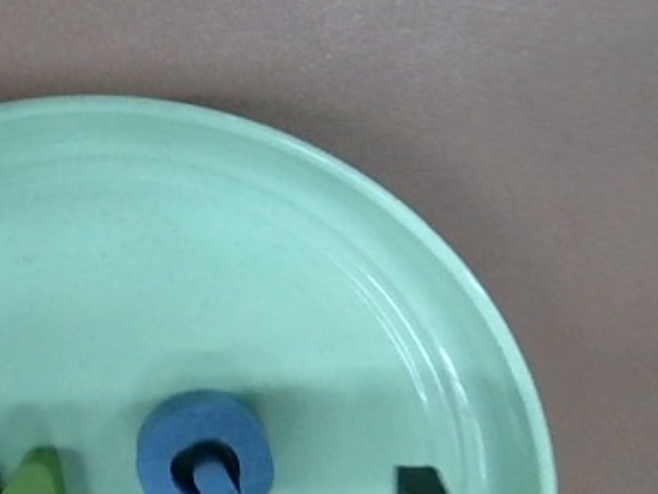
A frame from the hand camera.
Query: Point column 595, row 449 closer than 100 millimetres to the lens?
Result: No.
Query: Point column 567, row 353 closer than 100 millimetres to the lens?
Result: No.
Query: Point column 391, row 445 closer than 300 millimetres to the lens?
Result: Yes.
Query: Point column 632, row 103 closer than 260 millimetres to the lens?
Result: Yes.
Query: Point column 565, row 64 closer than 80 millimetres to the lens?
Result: No.
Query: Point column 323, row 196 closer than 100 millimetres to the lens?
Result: No.
